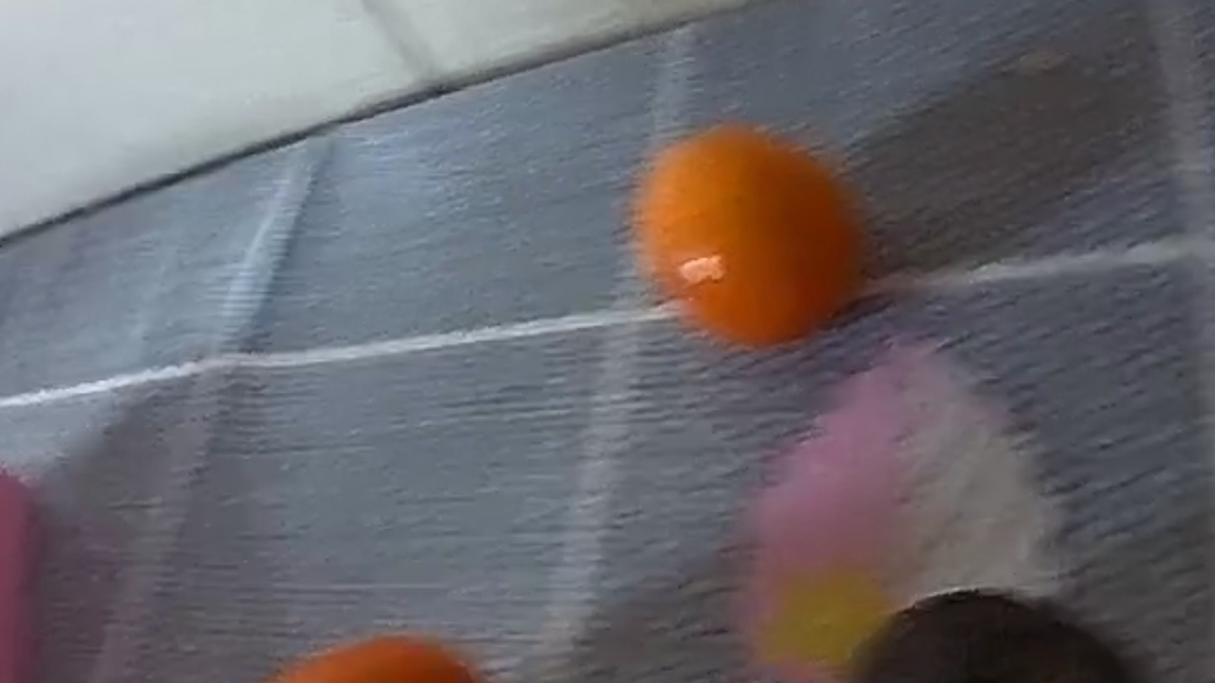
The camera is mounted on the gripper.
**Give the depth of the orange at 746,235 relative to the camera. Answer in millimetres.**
200 mm

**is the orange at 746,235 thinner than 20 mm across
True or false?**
false

